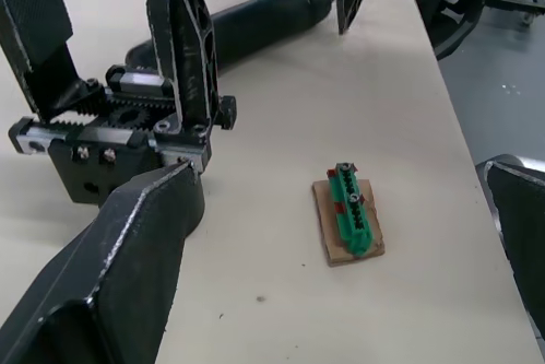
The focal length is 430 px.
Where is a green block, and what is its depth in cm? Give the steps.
Position in the image: (353, 222)
Endpoints: (335, 212), (363, 206)
Apparent size = √((363 − 335)² + (212 − 206)²) = 29 px
Actual size ≈ 1.3 cm
Distance = focal length × actual size / apparent size = 430 × 1.3 / 29 = 19.3 cm
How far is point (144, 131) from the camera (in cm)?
16.4
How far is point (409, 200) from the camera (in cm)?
22.7
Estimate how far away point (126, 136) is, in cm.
15.8
